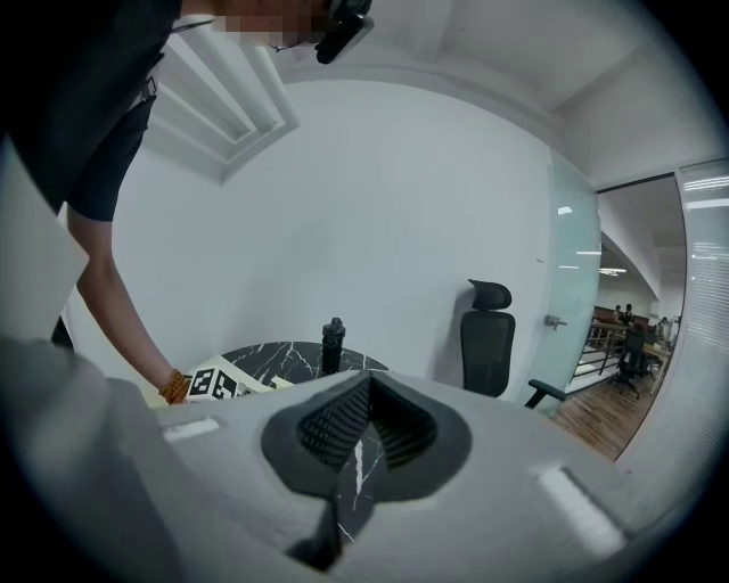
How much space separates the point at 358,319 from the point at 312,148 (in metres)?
1.123

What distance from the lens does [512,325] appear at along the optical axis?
0.872m

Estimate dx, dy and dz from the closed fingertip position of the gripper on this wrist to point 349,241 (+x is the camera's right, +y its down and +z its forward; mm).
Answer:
(-95, -312, 861)

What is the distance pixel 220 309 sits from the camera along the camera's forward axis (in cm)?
104.4

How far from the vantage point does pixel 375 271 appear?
3.228 feet

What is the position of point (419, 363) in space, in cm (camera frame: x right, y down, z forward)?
(34.6, 50.4, 104.7)

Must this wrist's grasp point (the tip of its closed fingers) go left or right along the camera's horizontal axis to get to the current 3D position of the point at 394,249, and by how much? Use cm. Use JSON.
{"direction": "right", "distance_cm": 16.6}

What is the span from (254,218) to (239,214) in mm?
134

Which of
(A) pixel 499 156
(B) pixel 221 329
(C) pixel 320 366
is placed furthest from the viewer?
(B) pixel 221 329

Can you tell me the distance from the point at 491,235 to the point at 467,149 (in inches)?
23.60

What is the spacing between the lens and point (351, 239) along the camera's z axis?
3.167 feet

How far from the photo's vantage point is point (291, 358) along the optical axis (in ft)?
2.308

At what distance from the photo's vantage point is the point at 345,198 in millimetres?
936

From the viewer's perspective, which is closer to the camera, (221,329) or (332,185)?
(332,185)

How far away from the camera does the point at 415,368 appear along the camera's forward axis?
1.051 m

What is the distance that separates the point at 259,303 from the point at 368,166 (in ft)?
3.626

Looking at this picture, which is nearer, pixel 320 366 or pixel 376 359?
pixel 320 366

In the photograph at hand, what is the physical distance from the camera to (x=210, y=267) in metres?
1.004

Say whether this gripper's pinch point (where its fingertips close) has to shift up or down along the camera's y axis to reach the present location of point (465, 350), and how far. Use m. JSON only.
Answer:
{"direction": "down", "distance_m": 0.245}

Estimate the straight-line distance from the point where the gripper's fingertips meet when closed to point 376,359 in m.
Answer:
1.029

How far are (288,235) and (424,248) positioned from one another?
81.3 centimetres

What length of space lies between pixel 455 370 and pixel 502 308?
1.735 ft

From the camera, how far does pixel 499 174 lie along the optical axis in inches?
34.47

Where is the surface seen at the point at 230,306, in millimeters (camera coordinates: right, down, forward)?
(-973, 142, 1039)

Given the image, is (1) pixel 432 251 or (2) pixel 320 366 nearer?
(2) pixel 320 366

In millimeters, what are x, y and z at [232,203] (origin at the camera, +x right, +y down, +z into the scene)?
(-930, -582, 948)

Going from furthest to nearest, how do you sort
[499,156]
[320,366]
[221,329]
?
[221,329]
[499,156]
[320,366]
